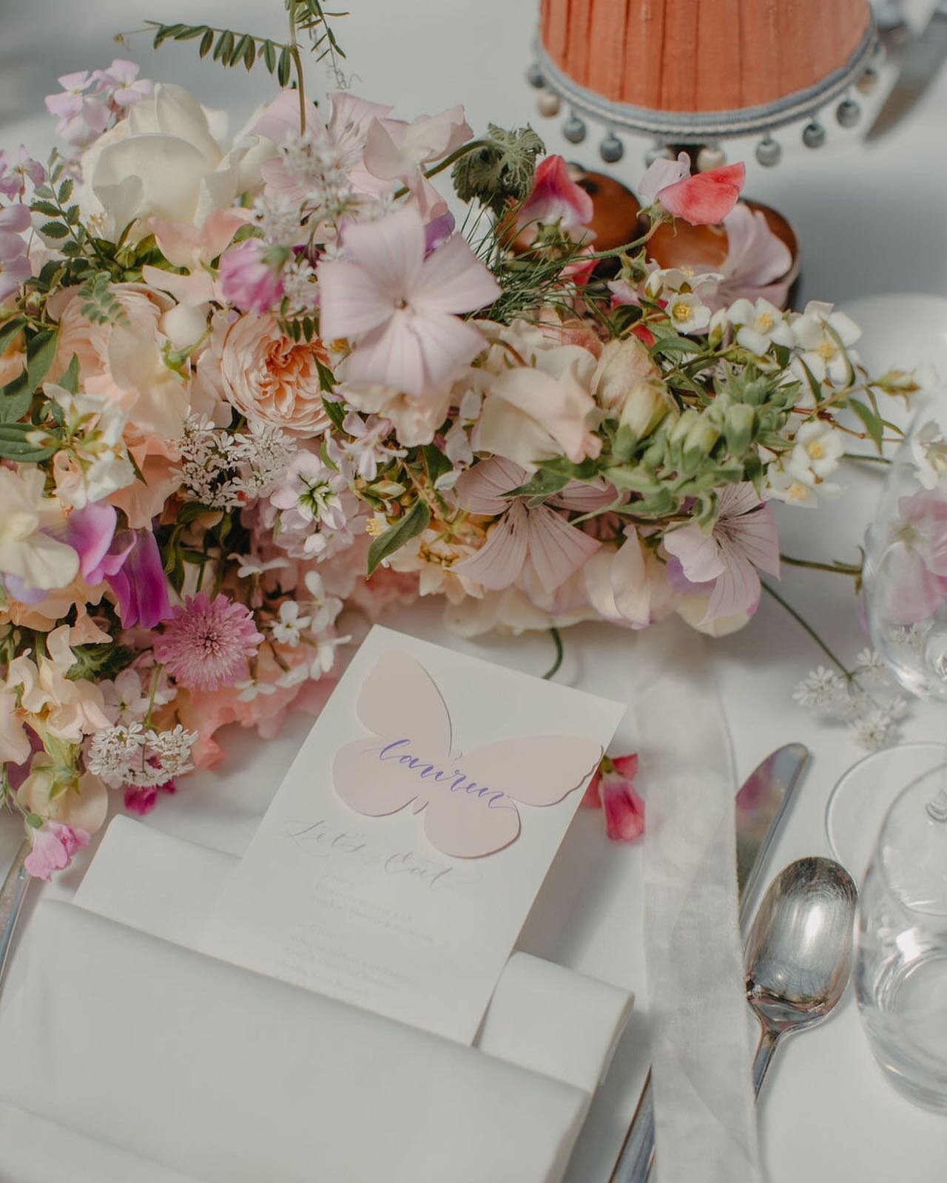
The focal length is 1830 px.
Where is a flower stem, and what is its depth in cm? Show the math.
Pixel: (809, 631)
Opposite edges: (761, 580), (851, 678)
Size in the image = √((851 - 761)² + (678 - 580)²) = 133 px
Real size ≈ 6.0 cm
Distance = focal length × real size / size in the image = 1830 × 6.0 / 133 = 82.6 cm
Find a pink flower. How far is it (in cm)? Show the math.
Pixel: (404, 303)
Opposite edges: (368, 222), (437, 386)
Size in the image = √((437 - 368)² + (386 - 222)²) = 178 px
Real size ≈ 6.2 cm
Distance = focal length × real size / size in the image = 1830 × 6.2 / 178 = 63.7 cm
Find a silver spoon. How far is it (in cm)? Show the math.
Pixel: (798, 952)
Opposite edges: (757, 1092), (824, 861)
Size in the image = √((824 - 757)² + (1092 - 861)²) = 241 px
Real size ≈ 9.6 cm
Distance = focal length × real size / size in the image = 1830 × 9.6 / 241 = 72.9 cm
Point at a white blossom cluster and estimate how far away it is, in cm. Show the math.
Pixel: (231, 461)
Opposite edges: (181, 466), (291, 455)
Size in the image = √((291 - 181)² + (466 - 455)²) = 111 px
Real size ≈ 4.4 cm
Distance = focal length × real size / size in the image = 1830 × 4.4 / 111 = 72.5 cm
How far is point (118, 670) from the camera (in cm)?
76.8
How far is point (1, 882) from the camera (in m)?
0.760
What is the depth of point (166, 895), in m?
0.726
